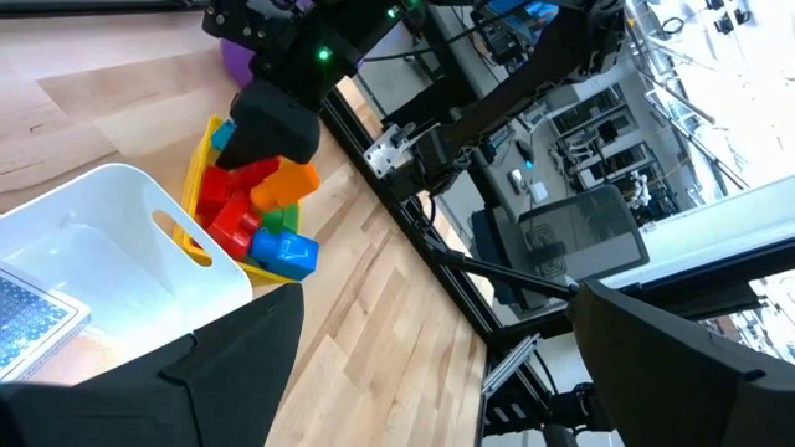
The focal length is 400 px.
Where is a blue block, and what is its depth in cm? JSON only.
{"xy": [286, 252], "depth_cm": 35.5}
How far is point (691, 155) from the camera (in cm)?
403.2
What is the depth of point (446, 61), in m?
1.029
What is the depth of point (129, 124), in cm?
37.7
